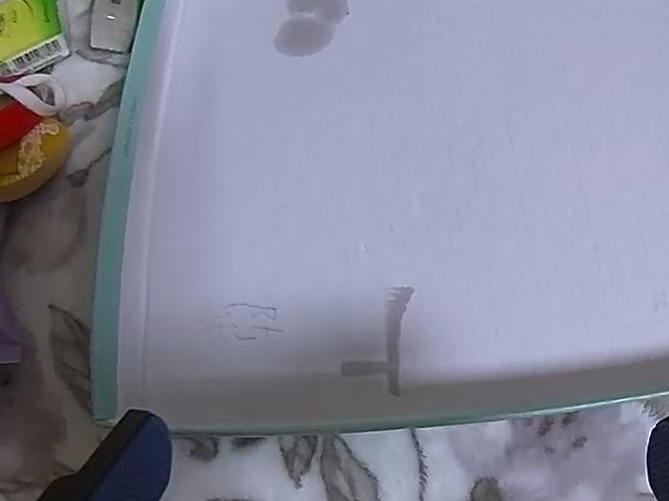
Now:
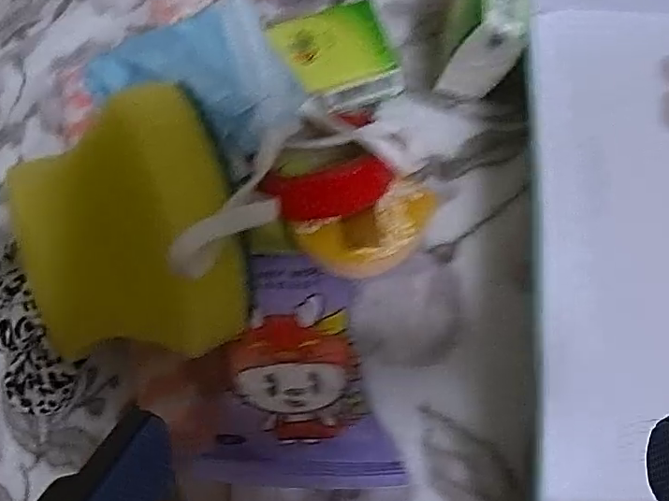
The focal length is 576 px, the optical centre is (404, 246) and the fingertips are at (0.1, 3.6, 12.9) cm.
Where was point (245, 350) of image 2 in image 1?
out of view
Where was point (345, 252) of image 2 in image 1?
out of view
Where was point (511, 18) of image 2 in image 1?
out of view
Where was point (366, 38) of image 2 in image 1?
[41, 12]
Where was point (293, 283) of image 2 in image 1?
out of view
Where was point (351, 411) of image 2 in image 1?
out of view
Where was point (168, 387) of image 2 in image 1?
out of view
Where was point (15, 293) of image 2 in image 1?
out of view
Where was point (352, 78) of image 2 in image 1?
[26, 46]
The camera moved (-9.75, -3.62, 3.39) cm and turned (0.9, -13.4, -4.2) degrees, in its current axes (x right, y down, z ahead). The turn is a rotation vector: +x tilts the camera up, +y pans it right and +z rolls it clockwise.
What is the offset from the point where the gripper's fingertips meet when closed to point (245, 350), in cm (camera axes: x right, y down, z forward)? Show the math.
Match in image 1: out of view, so can't triangulate
Depth: about 16.7 cm
Right of the camera: about -4.8 cm
Down from the camera: about 3.1 cm
Offset = (right, down, depth) - fingertips = (-4.8, 3.1, 16.7) - (0.1, 3.6, 12.9) = (-4.9, -0.5, 3.8) cm
Between the fingers? no
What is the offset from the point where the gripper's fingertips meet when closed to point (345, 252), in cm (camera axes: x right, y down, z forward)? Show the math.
Match in image 1: out of view, so can't triangulate
Depth: about 18.9 cm
Right of the camera = (x - centre x) * depth / focal length = (345 - 404) * 18.9 / 576 = -1.9 cm
Down from the camera = (y - centre y) * depth / focal length = (252 - 246) * 18.9 / 576 = 0.2 cm
Offset = (right, down, depth) - fingertips = (-1.9, 0.2, 18.9) - (0.1, 3.6, 12.9) = (-2.0, -3.4, 6.0) cm
Between the fingers? no
